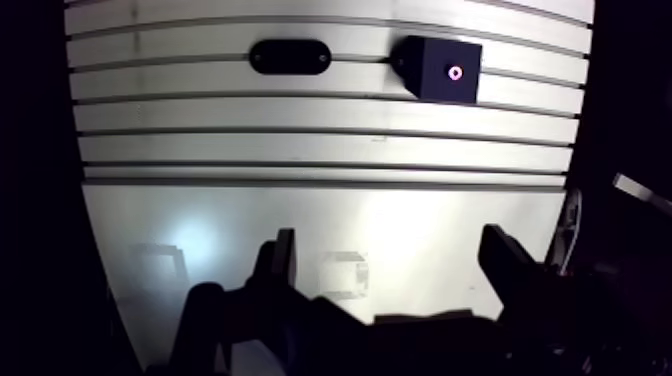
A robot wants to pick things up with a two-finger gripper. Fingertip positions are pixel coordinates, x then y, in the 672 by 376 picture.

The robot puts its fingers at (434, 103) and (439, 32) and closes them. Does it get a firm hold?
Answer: Yes

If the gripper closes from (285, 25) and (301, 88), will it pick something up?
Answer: Yes

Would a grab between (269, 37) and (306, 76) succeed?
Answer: No

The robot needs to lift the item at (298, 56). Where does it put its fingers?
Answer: [[289, 34], [289, 80]]

